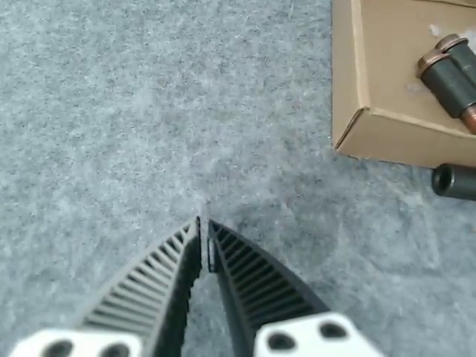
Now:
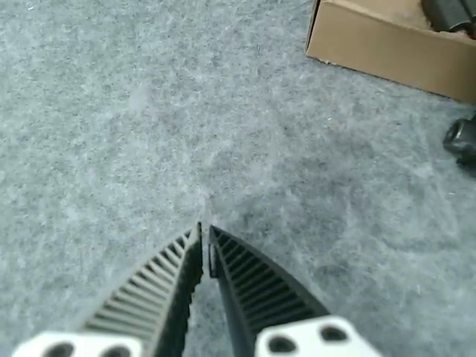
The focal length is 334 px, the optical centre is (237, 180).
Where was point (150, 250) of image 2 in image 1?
[142, 250]
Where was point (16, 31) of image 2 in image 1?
[21, 14]
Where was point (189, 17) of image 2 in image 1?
[199, 21]
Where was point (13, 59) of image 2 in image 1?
[16, 42]
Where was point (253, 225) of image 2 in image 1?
[246, 234]
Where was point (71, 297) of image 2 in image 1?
[57, 291]
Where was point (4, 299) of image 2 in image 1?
out of view
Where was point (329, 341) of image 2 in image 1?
on the gripper
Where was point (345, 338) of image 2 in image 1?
on the gripper
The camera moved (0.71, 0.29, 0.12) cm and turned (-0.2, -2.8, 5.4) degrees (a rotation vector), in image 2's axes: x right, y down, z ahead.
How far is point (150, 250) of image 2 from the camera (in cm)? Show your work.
Same point in image 1: (142, 250)
Lens distortion: small
Corrected for the turn = (142, 250) rotated by (0.2, 2.8, -5.4) degrees = (166, 256)
Shift in x = 166 - 150 = 16 px
Pixels from centre = 166 - 237 = -71 px
Depth = (focal length * move right - pixels from centre * move ahead) / shift = (334 * 0.71 - (-71) * 0.12) / 16 = (237.14 - (-8.52)) / 16 = 245.66 / 16 = 15.4 cm
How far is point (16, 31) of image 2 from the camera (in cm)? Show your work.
Same point in image 1: (21, 14)
Lens distortion: small
Corrected for the turn = (21, 14) rotated by (0.2, 2.8, -5.4) degrees = (29, 37)
Shift in x = 29 - 16 = 13 px
Pixels from centre = 29 - 237 = -208 px
Depth = (focal length * move right - pixels from centre * move ahead) / shift = (334 * 0.71 - (-208) * 0.12) / 13 = (237.14 - (-24.96)) / 13 = 262.1 / 13 = 20.2 cm
